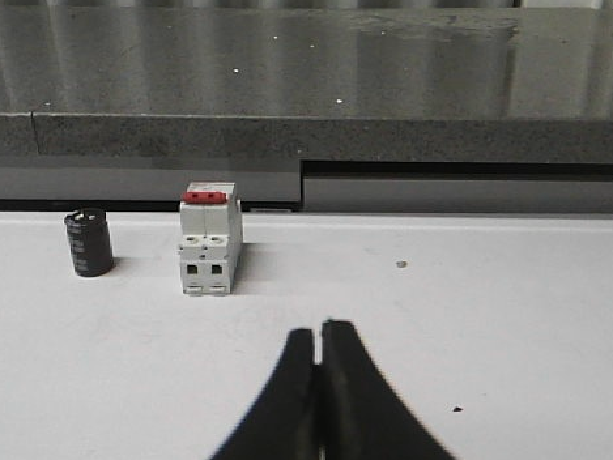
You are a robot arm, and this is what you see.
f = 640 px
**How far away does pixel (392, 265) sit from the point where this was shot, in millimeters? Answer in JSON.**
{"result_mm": 515}

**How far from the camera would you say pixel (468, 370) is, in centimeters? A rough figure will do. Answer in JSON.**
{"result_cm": 40}

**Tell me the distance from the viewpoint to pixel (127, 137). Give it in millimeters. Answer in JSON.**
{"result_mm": 559}

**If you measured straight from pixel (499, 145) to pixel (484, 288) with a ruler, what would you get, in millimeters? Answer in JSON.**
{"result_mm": 135}

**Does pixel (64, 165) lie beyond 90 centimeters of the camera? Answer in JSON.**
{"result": false}

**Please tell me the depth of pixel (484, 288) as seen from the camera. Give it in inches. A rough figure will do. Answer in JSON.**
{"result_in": 19}

